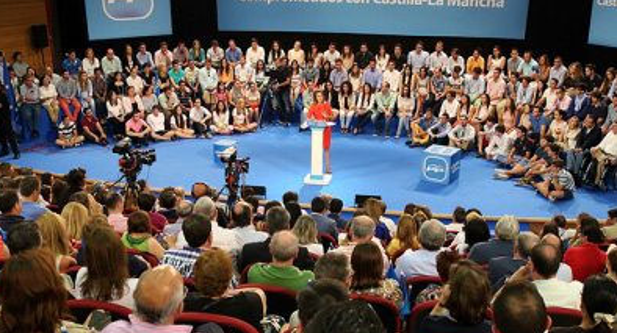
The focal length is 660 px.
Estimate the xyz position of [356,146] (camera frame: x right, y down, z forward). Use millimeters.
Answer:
(864, -370, 12047)

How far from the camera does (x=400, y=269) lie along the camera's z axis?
4.79 m

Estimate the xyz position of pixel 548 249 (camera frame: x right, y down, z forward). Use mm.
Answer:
(1417, 490, 3950)

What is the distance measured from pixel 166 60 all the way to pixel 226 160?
583cm

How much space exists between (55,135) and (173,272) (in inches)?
424

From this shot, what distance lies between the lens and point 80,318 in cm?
314

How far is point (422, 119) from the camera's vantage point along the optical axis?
12.1 metres

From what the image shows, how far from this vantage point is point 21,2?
12929mm

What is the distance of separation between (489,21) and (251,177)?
22.0ft

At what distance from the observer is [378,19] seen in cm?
1449

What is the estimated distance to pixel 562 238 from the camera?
6.47 metres

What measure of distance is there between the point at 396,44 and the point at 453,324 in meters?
11.8

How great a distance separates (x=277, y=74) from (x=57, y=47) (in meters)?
4.91

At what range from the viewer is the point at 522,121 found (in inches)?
431

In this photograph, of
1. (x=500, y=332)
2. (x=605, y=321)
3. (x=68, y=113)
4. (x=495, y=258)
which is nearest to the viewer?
(x=500, y=332)

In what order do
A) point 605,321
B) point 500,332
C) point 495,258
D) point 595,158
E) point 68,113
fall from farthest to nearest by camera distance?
point 68,113
point 595,158
point 495,258
point 605,321
point 500,332

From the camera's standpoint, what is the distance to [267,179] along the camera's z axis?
10122 millimetres

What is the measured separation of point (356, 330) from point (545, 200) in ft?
27.5

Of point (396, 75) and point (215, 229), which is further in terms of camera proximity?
point (396, 75)

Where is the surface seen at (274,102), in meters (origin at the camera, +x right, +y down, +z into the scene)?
(-0.70, -1.32, 13.50)

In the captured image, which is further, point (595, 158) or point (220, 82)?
point (220, 82)

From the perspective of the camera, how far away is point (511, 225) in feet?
17.0

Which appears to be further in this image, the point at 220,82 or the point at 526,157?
the point at 220,82
